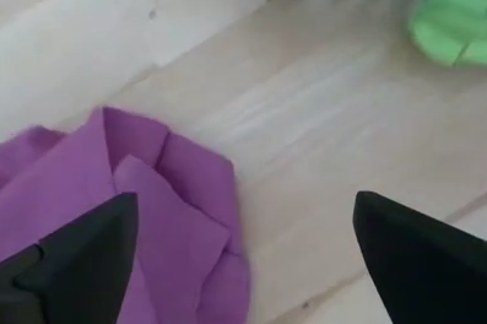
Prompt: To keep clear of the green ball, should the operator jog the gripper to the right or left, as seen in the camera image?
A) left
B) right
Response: A

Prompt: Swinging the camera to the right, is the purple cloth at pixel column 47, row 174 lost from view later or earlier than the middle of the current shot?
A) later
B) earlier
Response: B

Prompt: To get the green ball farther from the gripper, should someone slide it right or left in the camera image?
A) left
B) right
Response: B

